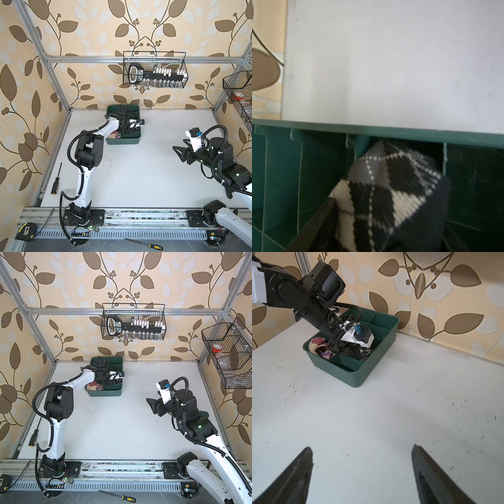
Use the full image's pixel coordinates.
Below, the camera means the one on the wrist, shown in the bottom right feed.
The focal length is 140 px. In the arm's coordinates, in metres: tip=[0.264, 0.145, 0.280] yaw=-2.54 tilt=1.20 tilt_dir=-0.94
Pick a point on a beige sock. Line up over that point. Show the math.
Beige sock: at (312, 346)
Going straight down, the gripper lands at: (370, 491)
Offset right in the image ≈ -0.171 m
Offset up in the image ≈ 0.347 m
Image right, in the arm's axes = (cos(yaw), sin(yaw)) = (cos(-2.54), sin(-2.54)) = (-0.824, -0.566)
Image up, in the arm's axes = (-sin(yaw), cos(yaw)) = (0.566, -0.824)
Move = offset right * image right + offset up * image up = -0.171 * (-0.824, -0.566) + 0.347 * (0.566, -0.824) = (0.337, -0.189) m
Target = tip + move = (0.264, 0.145) + (0.337, -0.189) = (0.601, -0.044) m
Distance to move = sqrt(0.337^2 + (-0.189)^2) = 0.386 m
Lined up already (within 0.02 m)? 0.386 >= 0.02, so no
